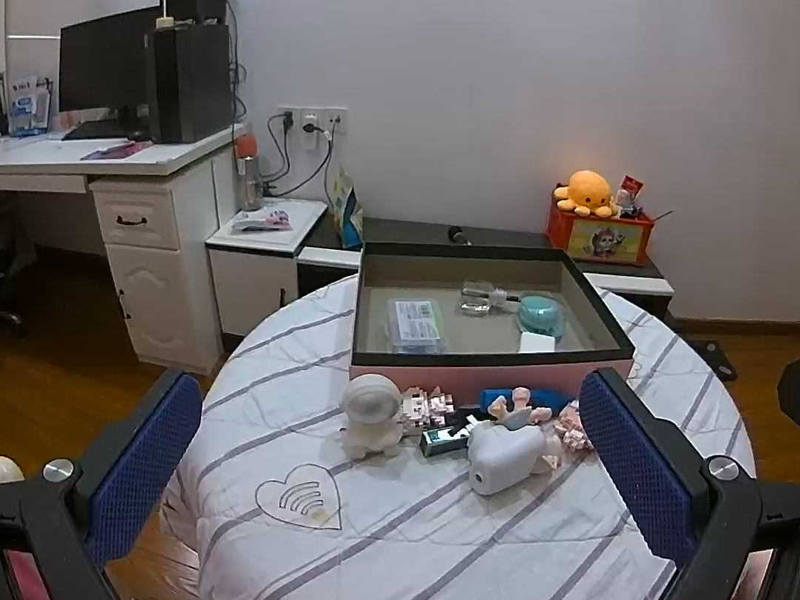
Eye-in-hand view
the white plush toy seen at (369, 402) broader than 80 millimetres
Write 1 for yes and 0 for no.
0
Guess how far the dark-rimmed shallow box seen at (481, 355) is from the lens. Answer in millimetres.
391 millimetres.
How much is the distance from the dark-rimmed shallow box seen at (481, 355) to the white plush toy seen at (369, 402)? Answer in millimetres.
110 millimetres.
